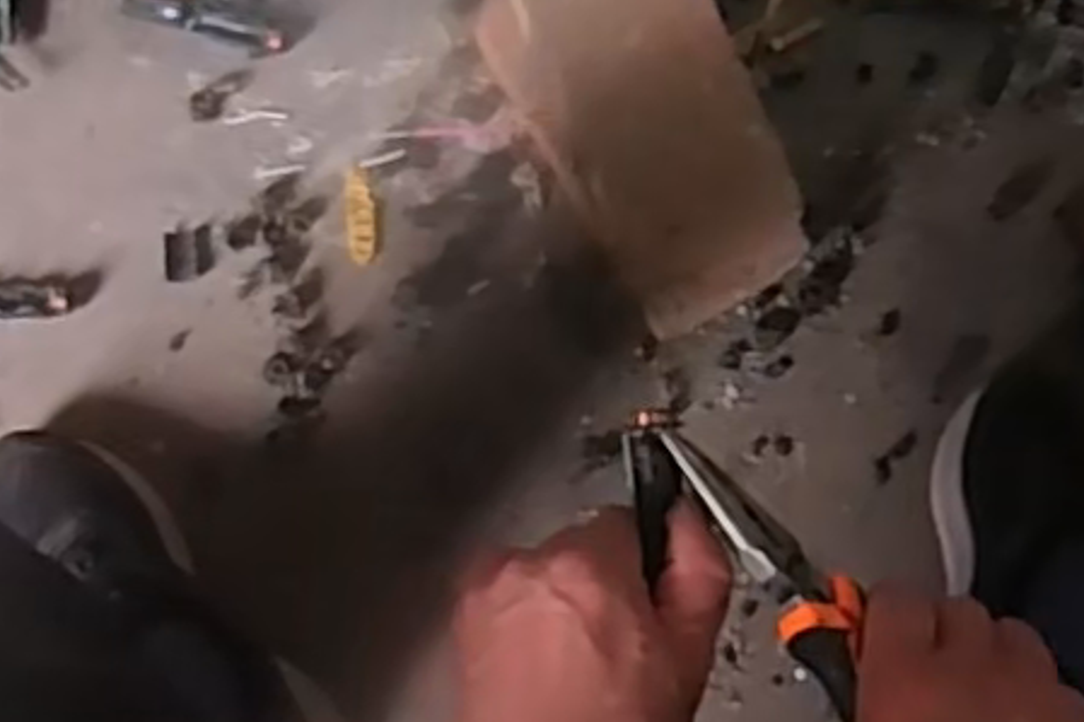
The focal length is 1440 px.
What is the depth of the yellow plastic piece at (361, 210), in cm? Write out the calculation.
Endpoints: (357, 166), (363, 267)
Physical span ≈ 6.0 cm
Span in pixels = √((363 − 357)² + (267 − 166)²) = 101 px
Depth = focal length × physical span ÷ span in pixels = 1440 × 6.0 ÷ 101 = 85.5 cm
